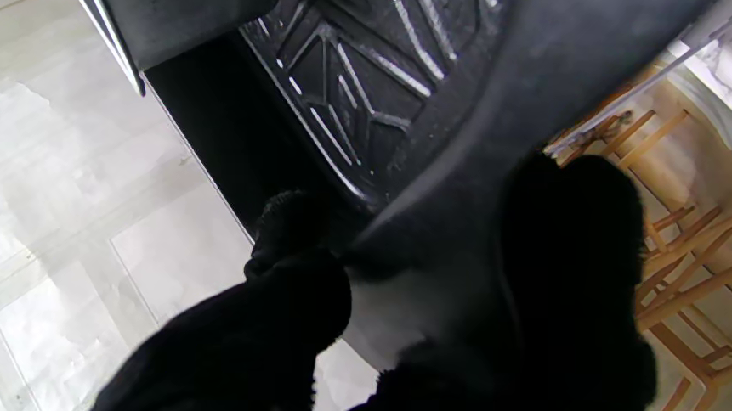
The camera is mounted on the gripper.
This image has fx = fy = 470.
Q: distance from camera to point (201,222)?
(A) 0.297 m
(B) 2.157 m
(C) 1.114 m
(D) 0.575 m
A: D
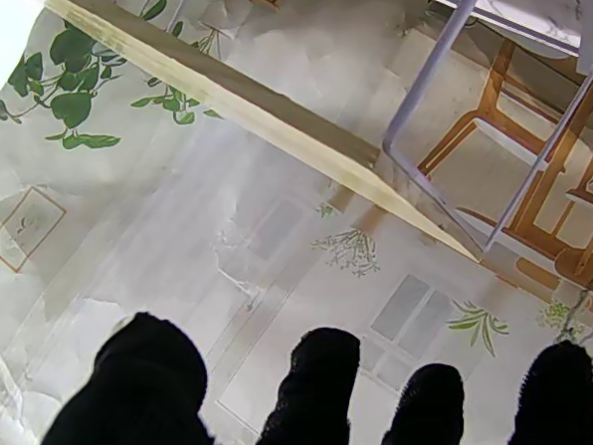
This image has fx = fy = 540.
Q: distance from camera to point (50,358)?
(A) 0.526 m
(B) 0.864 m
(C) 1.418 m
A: B
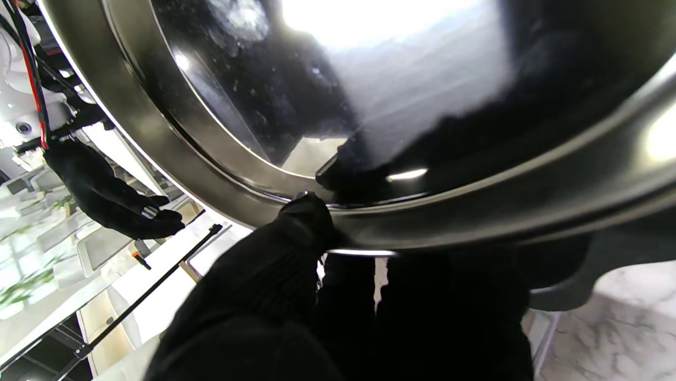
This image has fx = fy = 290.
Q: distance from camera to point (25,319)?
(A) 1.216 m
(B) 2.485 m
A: A
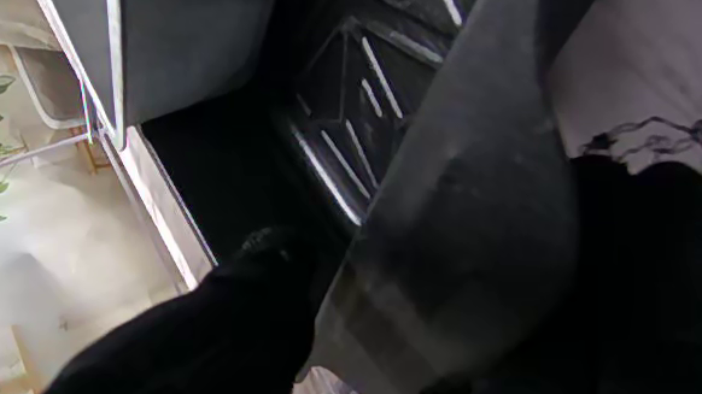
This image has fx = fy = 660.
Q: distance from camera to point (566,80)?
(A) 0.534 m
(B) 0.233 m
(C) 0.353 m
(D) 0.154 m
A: D
